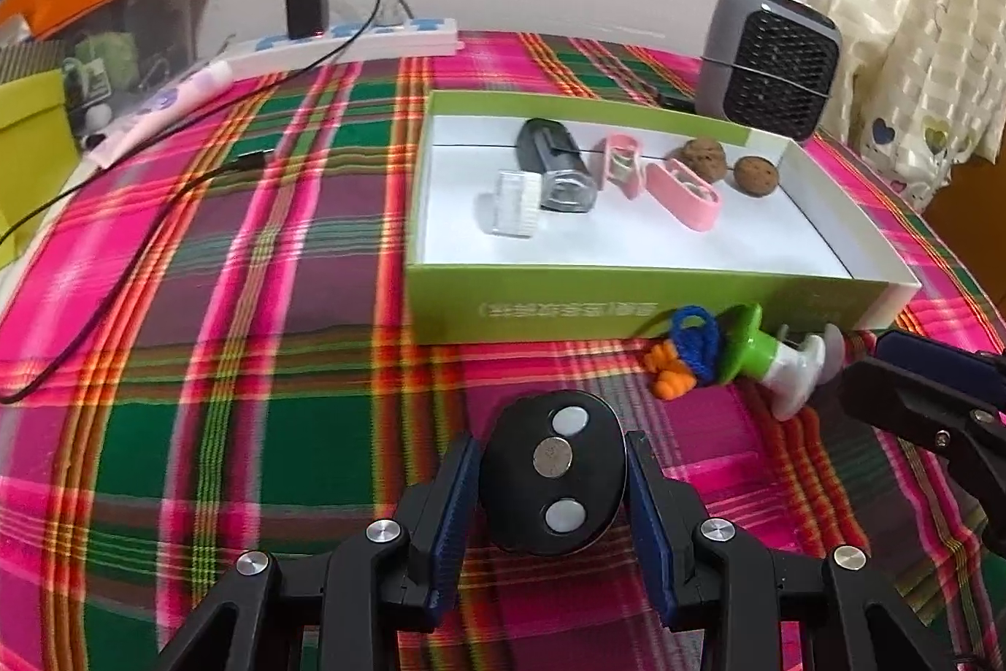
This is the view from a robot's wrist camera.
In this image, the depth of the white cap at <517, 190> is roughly 17.1cm.
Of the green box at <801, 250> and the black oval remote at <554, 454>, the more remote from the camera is the green box.
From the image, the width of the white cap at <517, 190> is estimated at 1.8cm.
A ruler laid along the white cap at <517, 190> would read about 2.6cm.
